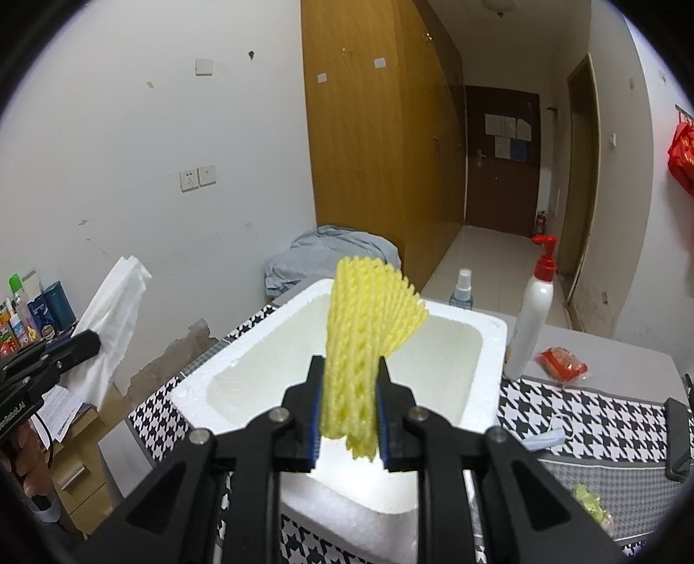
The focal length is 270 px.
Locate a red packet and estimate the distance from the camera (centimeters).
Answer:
(562, 362), 29.1 centimeters

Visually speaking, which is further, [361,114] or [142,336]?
[361,114]

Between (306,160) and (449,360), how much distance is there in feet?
5.08

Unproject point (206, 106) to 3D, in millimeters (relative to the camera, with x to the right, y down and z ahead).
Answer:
(-609, -811, 805)

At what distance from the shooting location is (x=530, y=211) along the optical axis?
288.7cm

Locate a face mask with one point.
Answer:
(547, 436)

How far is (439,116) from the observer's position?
5.394 ft

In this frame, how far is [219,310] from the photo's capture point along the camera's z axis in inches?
46.55

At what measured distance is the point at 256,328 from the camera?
0.641 ft

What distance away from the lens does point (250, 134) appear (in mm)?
1058

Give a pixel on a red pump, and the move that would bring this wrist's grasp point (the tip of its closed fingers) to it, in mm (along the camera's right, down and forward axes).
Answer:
(531,321), offset (223, -4, 137)

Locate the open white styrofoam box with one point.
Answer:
(195, 391)

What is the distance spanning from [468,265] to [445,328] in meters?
2.46

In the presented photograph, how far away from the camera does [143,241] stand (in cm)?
78.0

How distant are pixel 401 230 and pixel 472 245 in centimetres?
185.5

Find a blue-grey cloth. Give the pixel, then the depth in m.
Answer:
[330, 256], 1.335 m

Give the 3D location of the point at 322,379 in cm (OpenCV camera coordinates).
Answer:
(-1.0, 3.3, 10.1)

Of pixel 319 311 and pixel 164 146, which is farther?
pixel 164 146

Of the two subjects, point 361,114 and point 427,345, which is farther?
point 361,114

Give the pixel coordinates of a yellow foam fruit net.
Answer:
[369, 321]

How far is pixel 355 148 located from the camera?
1.29 metres

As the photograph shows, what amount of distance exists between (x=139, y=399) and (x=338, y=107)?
1.77 m

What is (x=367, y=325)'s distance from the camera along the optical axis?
116 mm
